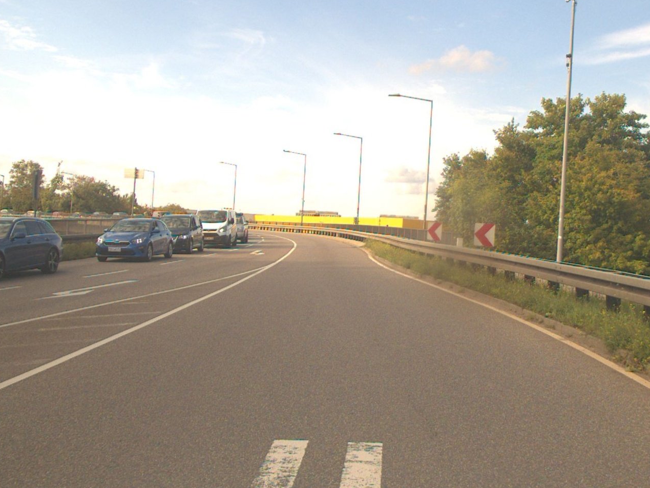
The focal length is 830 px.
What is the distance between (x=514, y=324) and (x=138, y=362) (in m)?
5.69

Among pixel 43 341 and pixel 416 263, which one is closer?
pixel 43 341

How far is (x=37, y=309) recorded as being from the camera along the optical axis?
45.0ft

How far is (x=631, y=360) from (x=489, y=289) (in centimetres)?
708

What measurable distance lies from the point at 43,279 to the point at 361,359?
44.4ft

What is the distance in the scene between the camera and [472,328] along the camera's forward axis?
11598 millimetres

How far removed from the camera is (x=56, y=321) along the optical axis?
12212 millimetres

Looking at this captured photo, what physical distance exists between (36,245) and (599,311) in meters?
15.5

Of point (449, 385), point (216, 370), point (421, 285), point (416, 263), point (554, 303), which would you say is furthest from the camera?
point (416, 263)

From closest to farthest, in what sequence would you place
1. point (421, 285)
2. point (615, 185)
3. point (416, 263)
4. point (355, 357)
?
point (355, 357), point (421, 285), point (416, 263), point (615, 185)

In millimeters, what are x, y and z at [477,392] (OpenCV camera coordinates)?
(1365, 1261, 7379)

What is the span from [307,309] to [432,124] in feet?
121

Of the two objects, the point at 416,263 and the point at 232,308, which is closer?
the point at 232,308

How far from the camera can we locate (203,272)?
23.3 meters

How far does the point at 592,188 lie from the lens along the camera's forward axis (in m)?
34.3

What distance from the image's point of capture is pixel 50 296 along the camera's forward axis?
15987 mm

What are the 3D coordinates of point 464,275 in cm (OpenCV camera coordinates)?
(304, 64, 1795)

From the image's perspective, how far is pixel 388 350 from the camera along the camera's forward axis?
966cm

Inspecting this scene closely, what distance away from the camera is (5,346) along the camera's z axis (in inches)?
384

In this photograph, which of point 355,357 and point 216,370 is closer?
point 216,370

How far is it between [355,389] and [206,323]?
16.4 feet

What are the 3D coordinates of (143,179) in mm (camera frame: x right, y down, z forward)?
(-8500, -2909, 39127)

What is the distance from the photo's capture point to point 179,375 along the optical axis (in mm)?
8022
